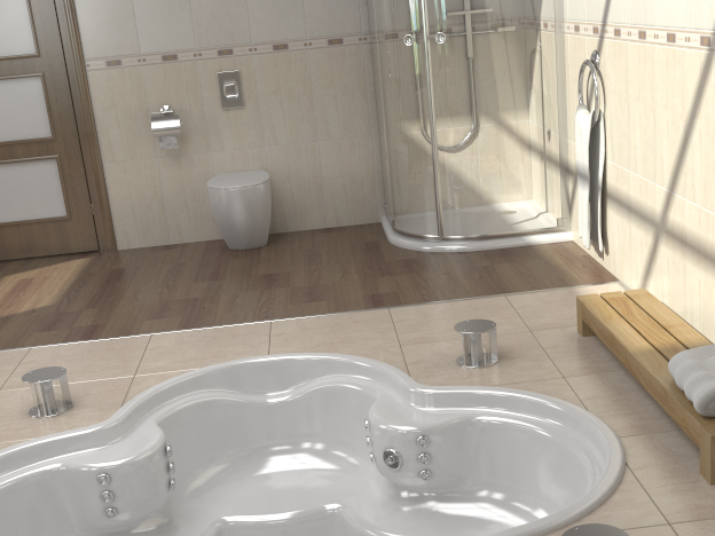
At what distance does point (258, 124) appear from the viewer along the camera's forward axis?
5770 mm

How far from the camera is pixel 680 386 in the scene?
9.08ft

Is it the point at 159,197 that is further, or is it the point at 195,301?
the point at 159,197

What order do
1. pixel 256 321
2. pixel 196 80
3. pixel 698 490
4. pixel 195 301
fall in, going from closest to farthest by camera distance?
pixel 698 490 < pixel 256 321 < pixel 195 301 < pixel 196 80

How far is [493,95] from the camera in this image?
4.94 metres

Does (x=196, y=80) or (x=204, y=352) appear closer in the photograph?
(x=204, y=352)

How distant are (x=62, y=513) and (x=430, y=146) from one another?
2.64 m

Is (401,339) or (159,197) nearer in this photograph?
(401,339)

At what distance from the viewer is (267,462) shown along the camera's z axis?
3.78 meters

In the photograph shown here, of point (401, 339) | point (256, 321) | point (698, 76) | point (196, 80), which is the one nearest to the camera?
point (698, 76)

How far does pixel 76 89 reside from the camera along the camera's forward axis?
5654 millimetres

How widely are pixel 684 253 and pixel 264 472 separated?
5.62 feet

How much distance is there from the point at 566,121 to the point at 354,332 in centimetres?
171

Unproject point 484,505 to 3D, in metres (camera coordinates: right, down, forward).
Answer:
(0.41, 0.78, 3.28)

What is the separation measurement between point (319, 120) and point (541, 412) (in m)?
3.03

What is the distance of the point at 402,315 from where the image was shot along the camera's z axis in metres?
4.19

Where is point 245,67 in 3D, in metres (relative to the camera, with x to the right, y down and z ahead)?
(-0.61, -1.10, 5.69)

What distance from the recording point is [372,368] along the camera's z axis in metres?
3.60

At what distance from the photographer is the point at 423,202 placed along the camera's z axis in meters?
5.17

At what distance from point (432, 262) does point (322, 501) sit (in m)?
1.74

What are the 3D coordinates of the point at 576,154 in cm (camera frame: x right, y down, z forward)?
(99, -51, 461)

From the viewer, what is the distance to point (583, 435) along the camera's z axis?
118 inches

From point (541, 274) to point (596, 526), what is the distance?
2488 millimetres
